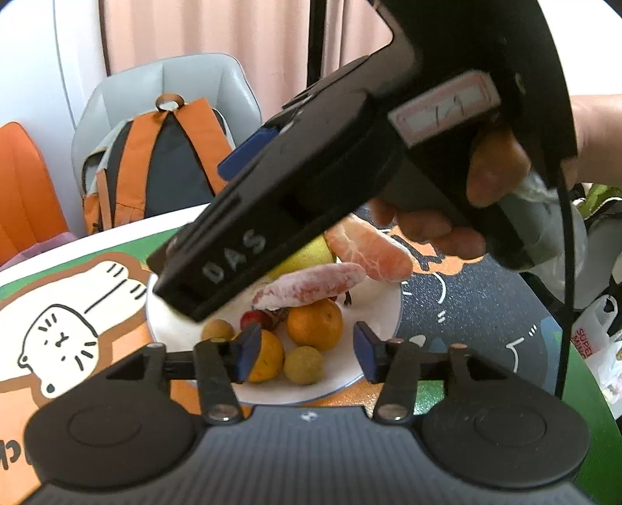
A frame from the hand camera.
the small round fruit at (303, 365) - width: 2.7 cm
the small round fruit at (303, 365) z distance from camera: 18.2 cm
the curtain at (202, 35) observed depth: 91.4 cm
